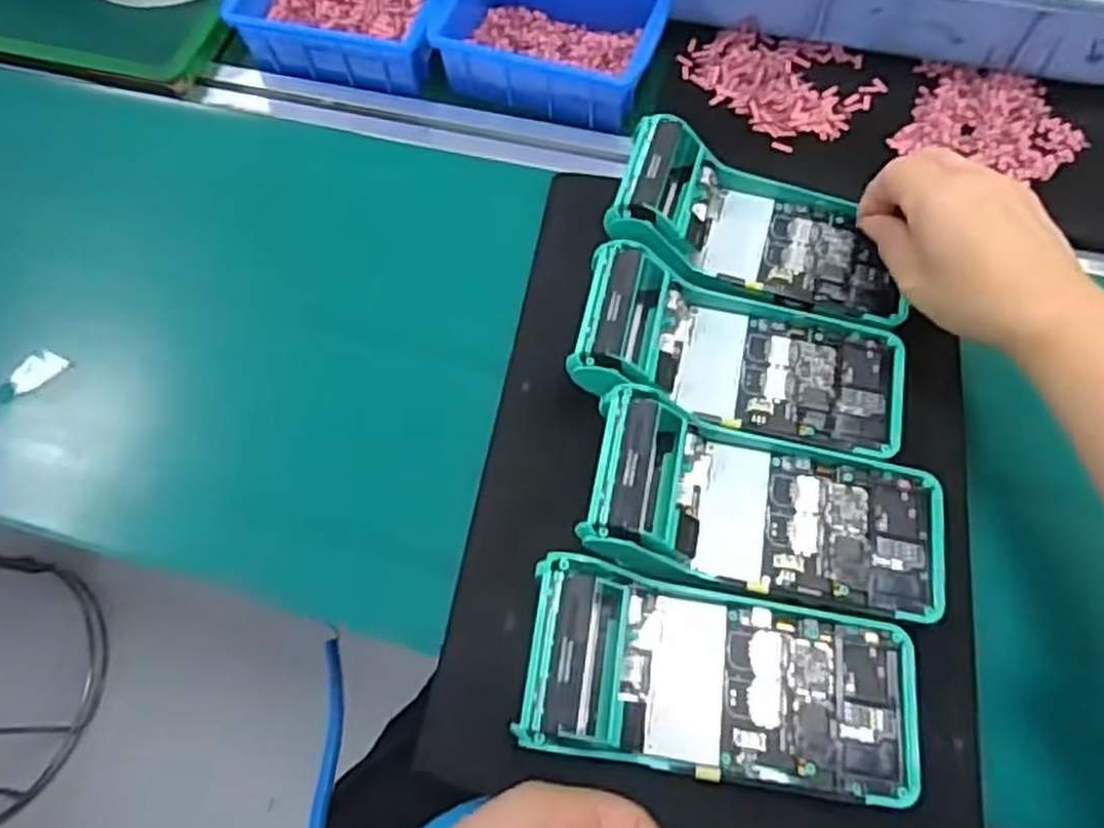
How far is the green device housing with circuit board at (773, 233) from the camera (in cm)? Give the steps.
Edges: (624, 170), (907, 309)
Real span ≈ 17.5 cm
Span in pixels = sqrt((907 - 624)^2 + (309 - 170)^2) = 315 px
Focal length ≈ 770 px
Depth = focal length * real span / span in pixels = 770 * 17.5 / 315 = 42.8 cm
